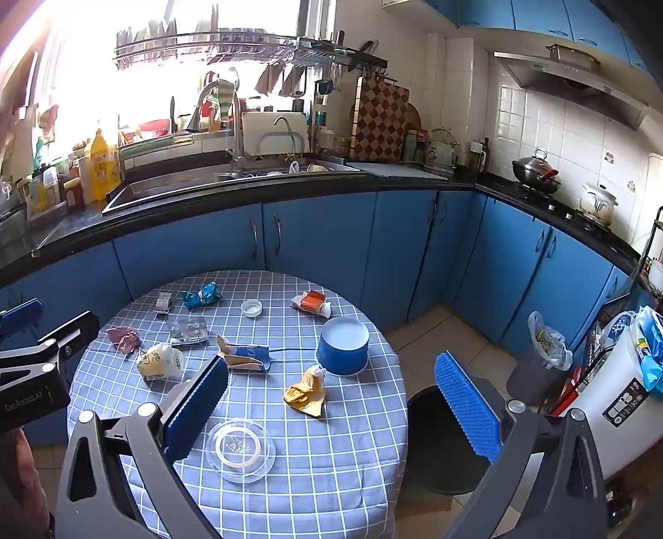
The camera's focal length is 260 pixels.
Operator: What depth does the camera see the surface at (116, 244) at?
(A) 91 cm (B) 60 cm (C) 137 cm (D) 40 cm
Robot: (D) 40 cm
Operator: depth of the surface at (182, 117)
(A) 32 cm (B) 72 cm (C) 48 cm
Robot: (B) 72 cm
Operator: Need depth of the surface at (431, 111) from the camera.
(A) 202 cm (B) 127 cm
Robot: (B) 127 cm
